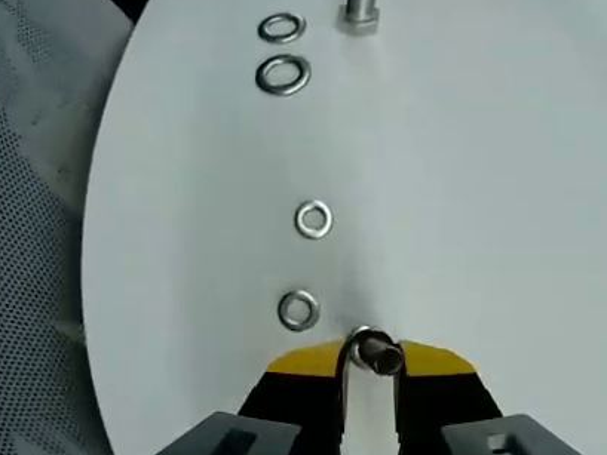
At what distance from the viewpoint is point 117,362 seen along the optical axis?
0.466 ft

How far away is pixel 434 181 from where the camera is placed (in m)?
0.157

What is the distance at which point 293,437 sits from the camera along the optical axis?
0.057 metres

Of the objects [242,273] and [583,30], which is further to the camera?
[583,30]

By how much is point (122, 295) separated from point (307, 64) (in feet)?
0.588

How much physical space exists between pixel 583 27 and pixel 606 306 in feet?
1.099

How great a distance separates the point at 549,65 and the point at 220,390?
13.16 inches

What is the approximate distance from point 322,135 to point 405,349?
4.67 inches

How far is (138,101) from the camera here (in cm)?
18.9

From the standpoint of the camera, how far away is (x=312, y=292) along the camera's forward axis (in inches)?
5.75

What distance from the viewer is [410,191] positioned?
6.16 inches

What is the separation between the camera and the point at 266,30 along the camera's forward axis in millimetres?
197

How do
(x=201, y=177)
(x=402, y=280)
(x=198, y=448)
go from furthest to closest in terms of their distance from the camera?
(x=201, y=177), (x=402, y=280), (x=198, y=448)

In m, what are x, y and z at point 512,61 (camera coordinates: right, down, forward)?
(0.160, -0.132, 0.181)

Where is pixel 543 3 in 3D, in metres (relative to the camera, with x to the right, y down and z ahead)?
(0.265, -0.260, 0.209)

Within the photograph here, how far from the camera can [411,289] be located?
14.3cm

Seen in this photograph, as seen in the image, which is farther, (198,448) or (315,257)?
(315,257)
